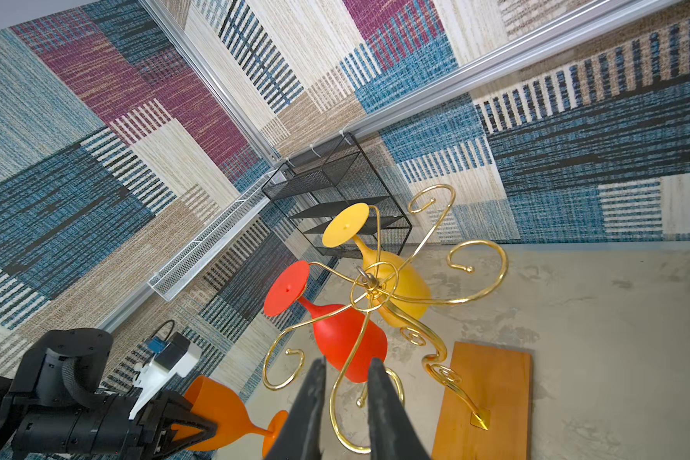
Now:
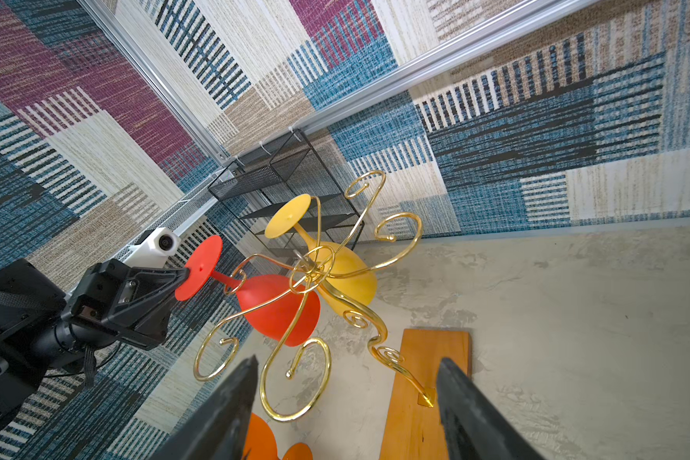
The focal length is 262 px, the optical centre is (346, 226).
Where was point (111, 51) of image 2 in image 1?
[181, 64]
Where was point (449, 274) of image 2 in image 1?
[507, 287]
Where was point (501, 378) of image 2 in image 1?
[569, 409]
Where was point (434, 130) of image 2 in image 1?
[496, 131]
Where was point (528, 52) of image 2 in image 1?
[621, 42]
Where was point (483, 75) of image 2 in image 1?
[560, 71]
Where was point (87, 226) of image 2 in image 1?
[161, 223]
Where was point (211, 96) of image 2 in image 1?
[266, 101]
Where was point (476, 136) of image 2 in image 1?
[546, 137]
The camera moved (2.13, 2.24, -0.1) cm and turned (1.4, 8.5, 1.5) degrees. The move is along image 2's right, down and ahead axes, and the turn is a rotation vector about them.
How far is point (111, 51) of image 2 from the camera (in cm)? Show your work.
Same point in image 1: (181, 64)
Lens distortion: small, but non-square pixels can throw off triangulation
Depth by eye ~ 68.0 cm
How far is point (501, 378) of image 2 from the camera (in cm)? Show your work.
Same point in image 1: (569, 409)
Lens distortion: small, but non-square pixels can throw off triangulation
Depth by eye ~ 39.5 cm
